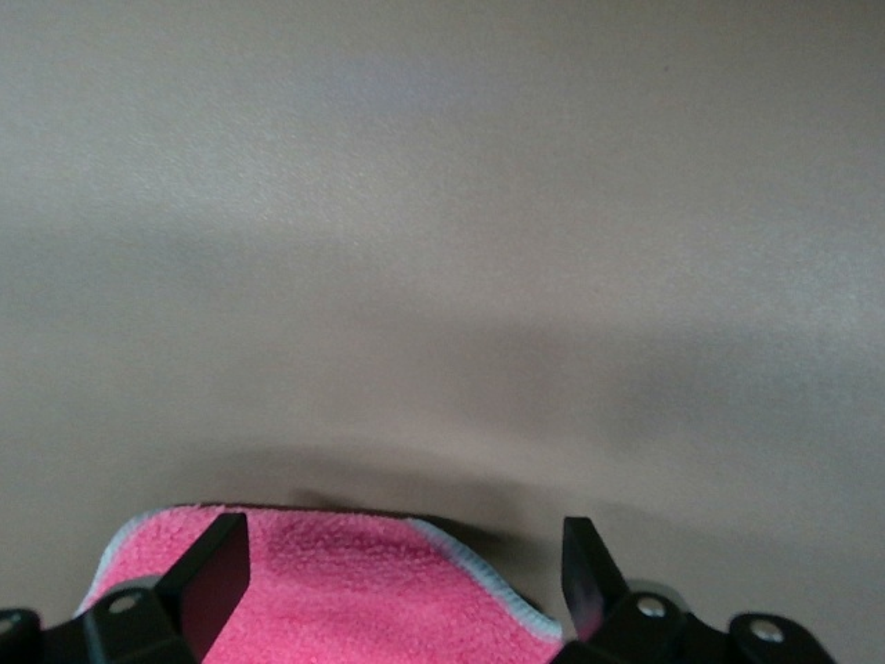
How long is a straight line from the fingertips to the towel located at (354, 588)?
About 2.5cm straight-line.
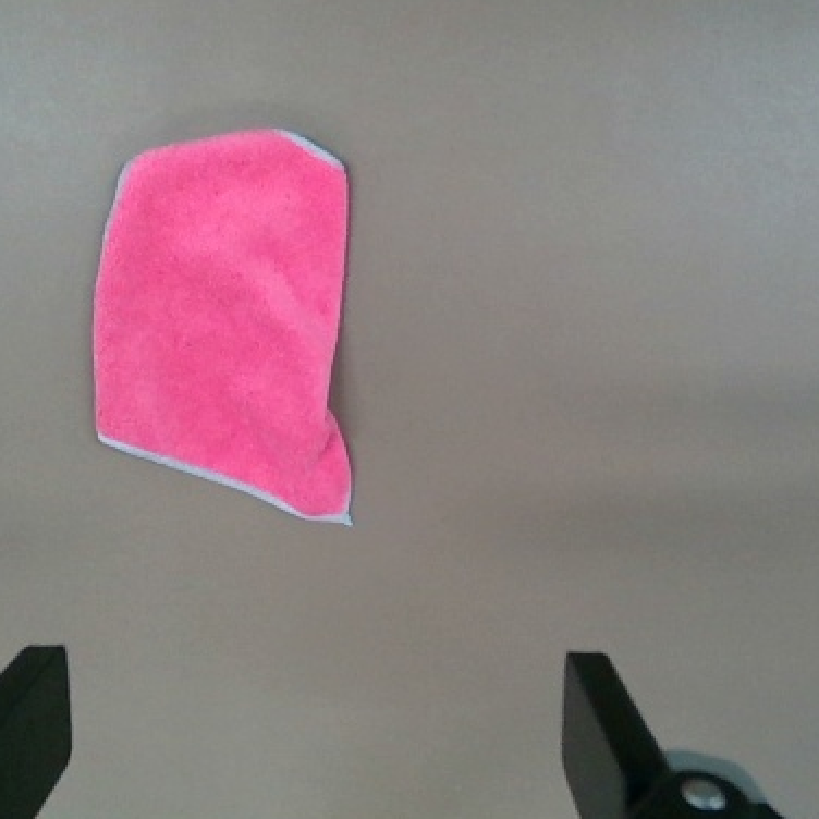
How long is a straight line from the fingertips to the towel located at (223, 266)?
About 42.0cm straight-line.
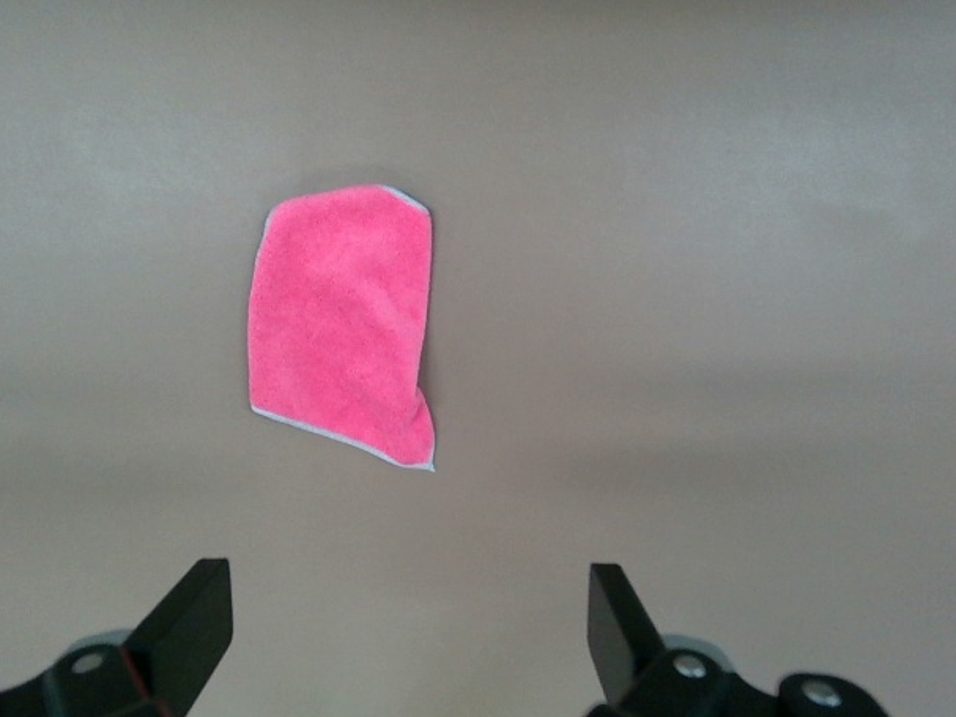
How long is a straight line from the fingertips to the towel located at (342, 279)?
About 42.1cm straight-line.
